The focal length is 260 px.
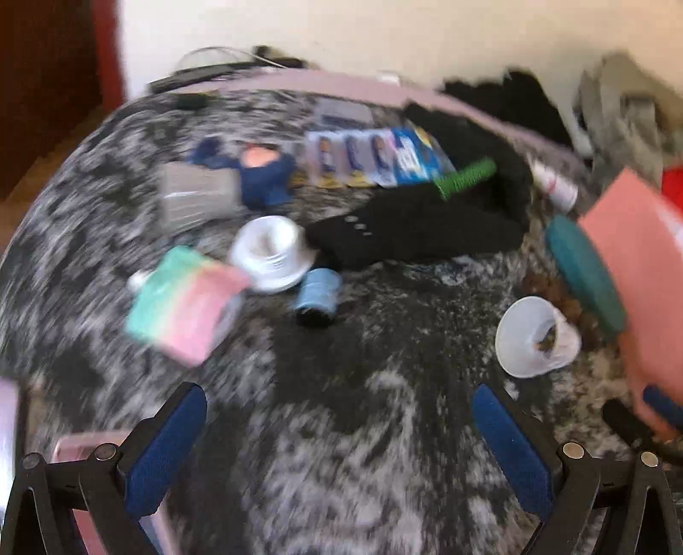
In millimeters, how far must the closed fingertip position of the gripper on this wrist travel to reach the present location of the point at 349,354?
36

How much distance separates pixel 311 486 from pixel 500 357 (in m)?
0.155

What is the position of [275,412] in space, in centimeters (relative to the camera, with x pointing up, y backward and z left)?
(-7.1, -13.8, 3.4)

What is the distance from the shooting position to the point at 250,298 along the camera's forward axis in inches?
6.91

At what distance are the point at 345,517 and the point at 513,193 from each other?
31.1cm

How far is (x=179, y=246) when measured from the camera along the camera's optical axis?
189mm

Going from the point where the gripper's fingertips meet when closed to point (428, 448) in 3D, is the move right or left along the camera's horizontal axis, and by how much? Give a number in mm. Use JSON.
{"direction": "right", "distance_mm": 54}

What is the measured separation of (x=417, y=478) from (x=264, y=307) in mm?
142

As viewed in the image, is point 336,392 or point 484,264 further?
point 484,264

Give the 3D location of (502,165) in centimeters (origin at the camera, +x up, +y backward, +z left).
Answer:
(12.3, -23.2, -17.2)

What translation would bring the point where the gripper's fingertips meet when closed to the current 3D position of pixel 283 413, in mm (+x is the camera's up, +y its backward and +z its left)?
(-36, -8, 29)

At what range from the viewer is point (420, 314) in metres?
0.189

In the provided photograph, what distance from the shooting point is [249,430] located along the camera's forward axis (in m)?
0.130

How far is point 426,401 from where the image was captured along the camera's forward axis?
0.153m

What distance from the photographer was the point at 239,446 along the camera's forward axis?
123 millimetres

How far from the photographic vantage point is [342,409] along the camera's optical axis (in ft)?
0.475

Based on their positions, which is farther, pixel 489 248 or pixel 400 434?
pixel 489 248

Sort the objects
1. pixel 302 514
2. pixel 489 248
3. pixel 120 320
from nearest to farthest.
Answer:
pixel 302 514 → pixel 120 320 → pixel 489 248

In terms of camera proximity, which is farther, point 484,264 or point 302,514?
point 484,264

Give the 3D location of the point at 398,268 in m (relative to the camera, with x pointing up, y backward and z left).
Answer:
(0.012, -0.210, -0.047)

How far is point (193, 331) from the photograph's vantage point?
152 mm

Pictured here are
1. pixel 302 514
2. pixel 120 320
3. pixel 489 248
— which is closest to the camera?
pixel 302 514

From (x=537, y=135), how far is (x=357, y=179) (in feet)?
1.633

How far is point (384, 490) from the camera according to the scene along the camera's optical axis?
11.9 centimetres

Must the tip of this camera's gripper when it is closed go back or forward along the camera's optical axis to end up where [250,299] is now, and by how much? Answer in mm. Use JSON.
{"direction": "forward", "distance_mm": 45}

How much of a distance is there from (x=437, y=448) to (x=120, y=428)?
0.626 ft

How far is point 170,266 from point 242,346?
7.8 centimetres
